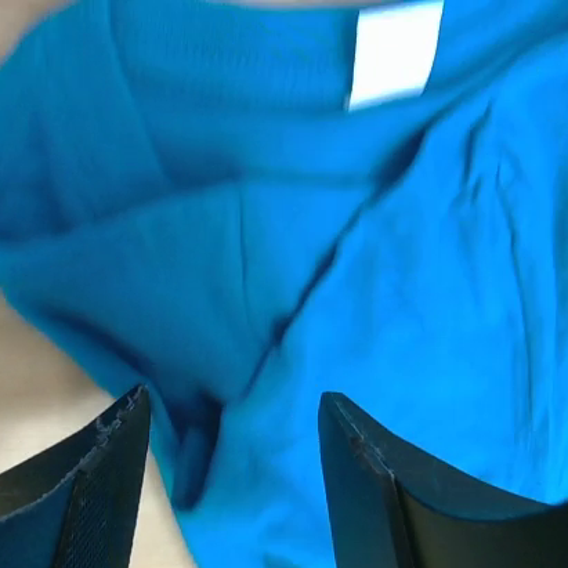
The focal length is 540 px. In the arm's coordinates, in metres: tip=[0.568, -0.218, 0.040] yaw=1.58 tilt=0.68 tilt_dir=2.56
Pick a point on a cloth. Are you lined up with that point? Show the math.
Cloth: pixel (246, 248)
Where the gripper would land if it went straight down: (211, 375)
Error right in the picture ~ 0.011 m
Error up in the picture ~ 0.038 m
Picture right, in the arm's axes = (cos(yaw), sin(yaw)) = (cos(1.58), sin(1.58)) = (-0.009, 1.000)
Picture up, in the arm's axes = (-sin(yaw), cos(yaw)) = (-1.000, -0.009)
Move = error right * picture right + error up * picture up = 0.011 * (-0.009, 1.000) + 0.038 * (-1.000, -0.009) = (-0.038, 0.011) m
Goal = tip + move = (0.568, -0.218) + (-0.038, 0.011) = (0.530, -0.207) m
Length of the move = sqrt((-0.038)**2 + 0.011**2) = 0.040 m
Lined up (within 0.02 m)? 0.040 >= 0.02, so no
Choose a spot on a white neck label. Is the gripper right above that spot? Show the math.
White neck label: pixel (397, 35)
Where the gripper would land if it went straight down: (211, 375)
Error right in the picture ~ 0.050 m
Error up in the picture ~ 0.096 m
Picture right, in the arm's axes = (cos(yaw), sin(yaw)) = (cos(1.58), sin(1.58)) = (-0.009, 1.000)
Picture up, in the arm's axes = (-sin(yaw), cos(yaw)) = (-1.000, -0.009)
Move = error right * picture right + error up * picture up = 0.050 * (-0.009, 1.000) + 0.096 * (-1.000, -0.009) = (-0.096, 0.049) m
Goal = tip + move = (0.568, -0.218) + (-0.096, 0.049) = (0.472, -0.169) m
Length of the move = sqrt((-0.096)**2 + 0.049**2) = 0.108 m
Lined up (within 0.02 m)? 0.108 >= 0.02, so no
